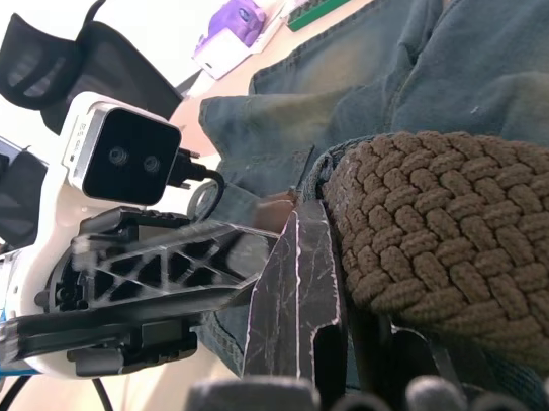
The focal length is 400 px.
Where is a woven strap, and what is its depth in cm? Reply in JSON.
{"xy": [493, 241], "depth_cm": 6.0}
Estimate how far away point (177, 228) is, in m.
0.157
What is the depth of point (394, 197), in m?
0.068
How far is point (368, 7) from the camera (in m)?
0.398
